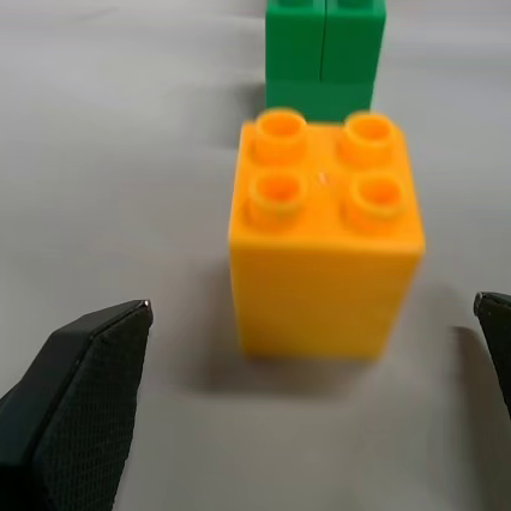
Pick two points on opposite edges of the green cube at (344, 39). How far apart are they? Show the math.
Actual size ≈ 1.5 cm
Endpoints: (324, 38), (381, 43)
Apparent size = √((381 − 324)² + (43 − 38)²) = 57 px
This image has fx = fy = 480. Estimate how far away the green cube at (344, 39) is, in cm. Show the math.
Depth = focal length × actual size ÷ apparent size = 480 × 1.5 ÷ 57 = 12.6 cm
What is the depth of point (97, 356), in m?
0.072
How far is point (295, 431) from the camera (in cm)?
8.8
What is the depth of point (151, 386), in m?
0.092
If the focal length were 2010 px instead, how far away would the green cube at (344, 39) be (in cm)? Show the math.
Depth = focal length × actual size ÷ apparent size = 2010 × 1.5 ÷ 57 = 52.9 cm
